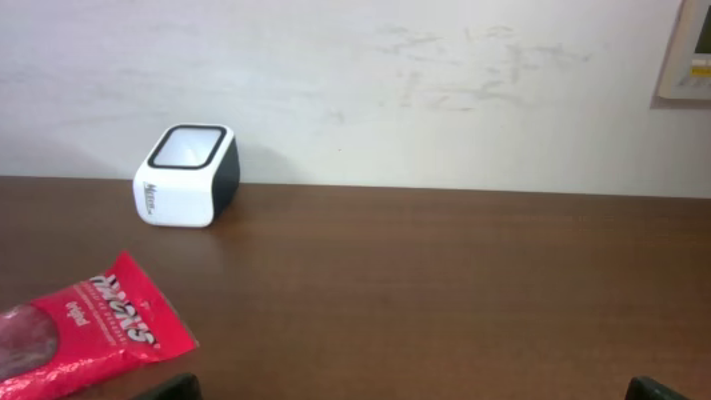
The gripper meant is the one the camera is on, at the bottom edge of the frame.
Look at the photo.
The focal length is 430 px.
The left/right displacement of the red bag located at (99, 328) relative to the tool tip is 22.7 centimetres to the left.
Measured from the camera, the red bag is 31.0 centimetres away.
